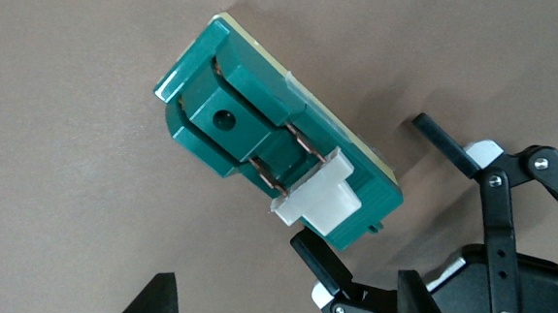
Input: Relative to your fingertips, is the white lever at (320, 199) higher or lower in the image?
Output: higher
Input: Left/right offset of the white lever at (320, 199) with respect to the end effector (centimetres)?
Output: right 1.4 cm
